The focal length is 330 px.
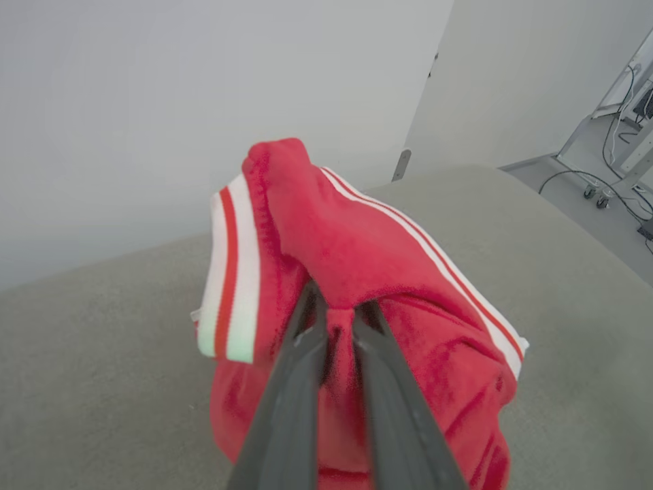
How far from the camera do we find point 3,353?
29.4cm

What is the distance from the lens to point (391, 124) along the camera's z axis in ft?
2.208

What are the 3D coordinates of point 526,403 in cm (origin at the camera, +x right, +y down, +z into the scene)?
(20.0, 15.9, 32.5)

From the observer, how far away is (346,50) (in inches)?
19.71

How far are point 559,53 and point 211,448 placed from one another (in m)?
1.223

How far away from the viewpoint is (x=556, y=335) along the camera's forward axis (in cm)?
38.3

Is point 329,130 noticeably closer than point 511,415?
No

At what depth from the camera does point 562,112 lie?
1176 mm

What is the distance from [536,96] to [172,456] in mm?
1239

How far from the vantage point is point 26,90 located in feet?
1.100

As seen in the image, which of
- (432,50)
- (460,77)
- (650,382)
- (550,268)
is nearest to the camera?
(650,382)

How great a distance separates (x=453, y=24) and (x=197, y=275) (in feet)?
2.225

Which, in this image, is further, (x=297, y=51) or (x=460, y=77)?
(x=460, y=77)

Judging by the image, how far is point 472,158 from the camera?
3.448 feet

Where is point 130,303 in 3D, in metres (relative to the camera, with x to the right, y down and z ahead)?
(-0.195, 0.058, 0.338)

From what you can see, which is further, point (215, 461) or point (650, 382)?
point (650, 382)

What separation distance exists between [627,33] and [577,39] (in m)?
0.312

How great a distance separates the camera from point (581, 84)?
1097 millimetres

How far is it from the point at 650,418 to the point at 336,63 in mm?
607

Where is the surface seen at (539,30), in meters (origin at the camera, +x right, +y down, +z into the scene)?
(0.538, -0.542, 0.786)

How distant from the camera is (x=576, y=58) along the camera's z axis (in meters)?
0.960

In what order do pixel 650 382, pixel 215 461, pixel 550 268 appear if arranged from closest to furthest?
pixel 215 461 < pixel 650 382 < pixel 550 268

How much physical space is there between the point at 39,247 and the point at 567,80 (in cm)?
142.3
